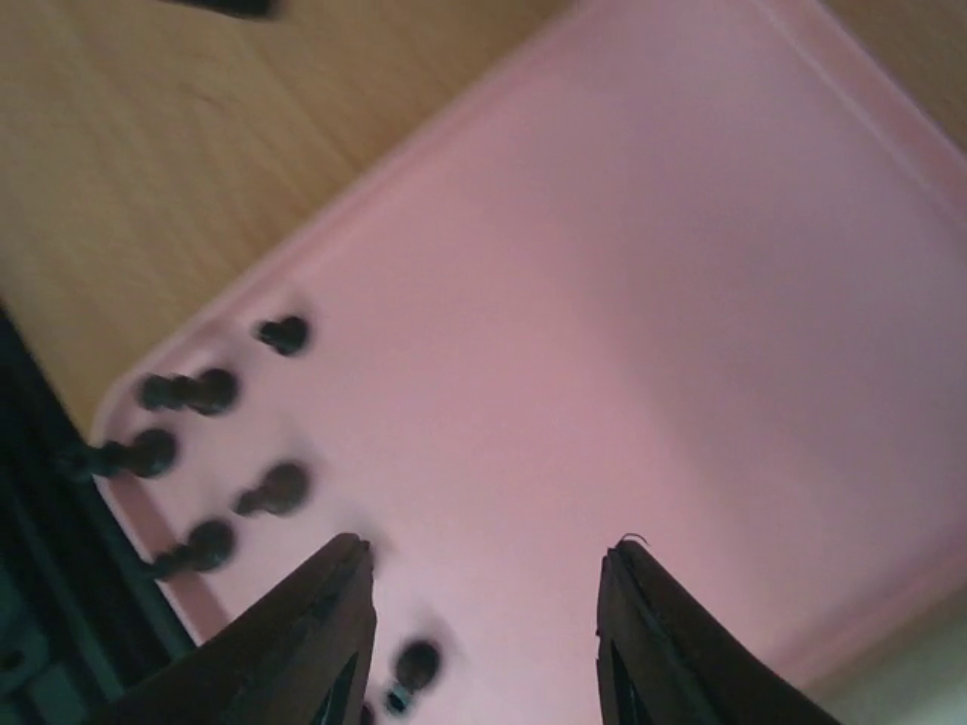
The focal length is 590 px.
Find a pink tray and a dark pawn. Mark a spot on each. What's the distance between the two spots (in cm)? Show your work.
Pink tray: at (650, 295), depth ≈ 20.7 cm
Dark pawn: at (209, 393), depth ≈ 21.8 cm
Difference across the image ≈ 16.3 cm
Depth difference = 21.8 - 20.7 = 1.1 cm
Straight-line distance = √(difference across the image² + depth difference²) = √(16.3² + 1.1²) = 16.3 cm
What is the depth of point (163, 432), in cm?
23.1
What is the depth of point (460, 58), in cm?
22.4
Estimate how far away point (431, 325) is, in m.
0.218
